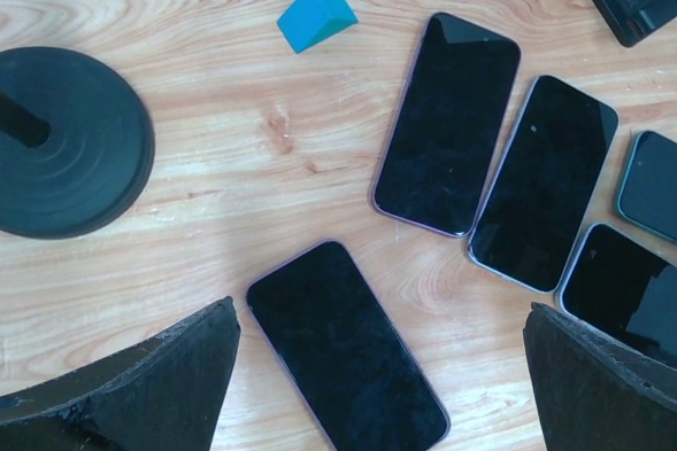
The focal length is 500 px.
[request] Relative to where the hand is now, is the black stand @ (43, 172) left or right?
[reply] Left
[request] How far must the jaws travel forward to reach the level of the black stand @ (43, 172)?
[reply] Approximately 12.5cm
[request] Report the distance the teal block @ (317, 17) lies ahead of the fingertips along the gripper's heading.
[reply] Approximately 23.1cm
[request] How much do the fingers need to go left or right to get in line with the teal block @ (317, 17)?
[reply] 4.3cm to the left
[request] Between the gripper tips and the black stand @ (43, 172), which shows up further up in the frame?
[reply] The black stand @ (43, 172)
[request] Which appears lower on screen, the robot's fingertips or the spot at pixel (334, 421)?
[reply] The spot at pixel (334, 421)
